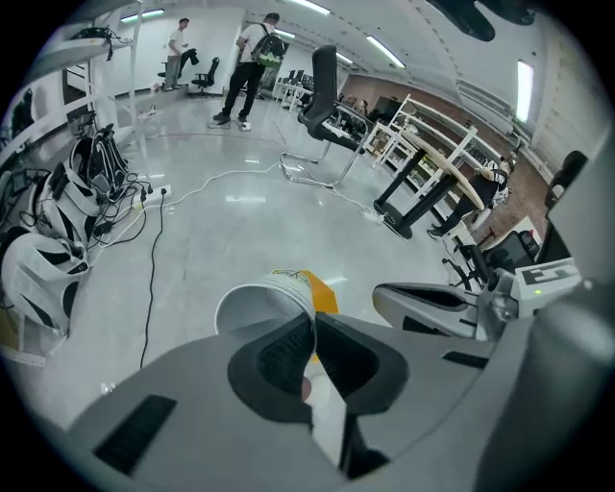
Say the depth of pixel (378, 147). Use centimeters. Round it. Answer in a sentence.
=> Measured from the camera, pixel (378, 147) is 330 centimeters away.
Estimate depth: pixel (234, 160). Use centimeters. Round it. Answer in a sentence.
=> Pixel (234, 160) sits 99 centimeters from the camera.
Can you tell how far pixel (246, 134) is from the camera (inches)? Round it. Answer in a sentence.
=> Along the camera's viewing axis, pixel (246, 134) is 54 inches out.
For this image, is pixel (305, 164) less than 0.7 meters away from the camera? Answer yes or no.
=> No
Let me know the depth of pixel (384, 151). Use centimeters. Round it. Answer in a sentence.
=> The camera is separated from pixel (384, 151) by 210 centimeters.
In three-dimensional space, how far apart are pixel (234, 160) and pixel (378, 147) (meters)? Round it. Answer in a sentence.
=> The 3D distance between pixel (234, 160) and pixel (378, 147) comes to 3.90 meters.
